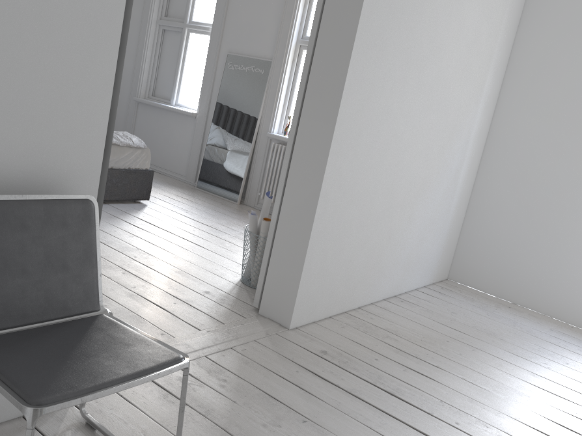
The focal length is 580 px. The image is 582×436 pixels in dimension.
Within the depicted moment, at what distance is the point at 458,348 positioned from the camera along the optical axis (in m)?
3.41

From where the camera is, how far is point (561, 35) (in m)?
4.38

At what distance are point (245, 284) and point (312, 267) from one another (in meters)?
0.71

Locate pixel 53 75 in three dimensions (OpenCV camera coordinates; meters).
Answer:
(-0.69, -0.41, 1.67)

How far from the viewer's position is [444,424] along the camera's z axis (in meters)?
2.49

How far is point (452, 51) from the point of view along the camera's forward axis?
12.3 feet

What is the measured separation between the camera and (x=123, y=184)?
5036 mm

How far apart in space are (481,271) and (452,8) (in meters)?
2.21

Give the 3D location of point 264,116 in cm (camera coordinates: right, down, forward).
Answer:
(-28, -107, 607)

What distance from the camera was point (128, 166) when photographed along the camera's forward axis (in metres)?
5.03

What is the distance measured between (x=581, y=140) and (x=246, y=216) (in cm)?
300

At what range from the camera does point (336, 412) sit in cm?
239

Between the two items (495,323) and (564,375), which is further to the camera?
(495,323)

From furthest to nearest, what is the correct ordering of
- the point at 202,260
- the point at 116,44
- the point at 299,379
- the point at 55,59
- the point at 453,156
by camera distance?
the point at 453,156 → the point at 202,260 → the point at 299,379 → the point at 116,44 → the point at 55,59

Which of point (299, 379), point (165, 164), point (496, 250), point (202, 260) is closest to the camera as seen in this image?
point (299, 379)

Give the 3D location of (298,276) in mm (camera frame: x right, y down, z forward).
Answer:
(40, 312, 3089)

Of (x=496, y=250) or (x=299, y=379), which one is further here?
(x=496, y=250)

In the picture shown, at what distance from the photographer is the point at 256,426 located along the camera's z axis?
2.16 metres

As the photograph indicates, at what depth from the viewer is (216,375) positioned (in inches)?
97.5

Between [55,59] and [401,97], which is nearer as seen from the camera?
[55,59]

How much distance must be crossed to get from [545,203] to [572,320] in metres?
0.91

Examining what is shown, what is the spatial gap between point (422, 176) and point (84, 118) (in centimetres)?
266

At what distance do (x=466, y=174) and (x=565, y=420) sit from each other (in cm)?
226
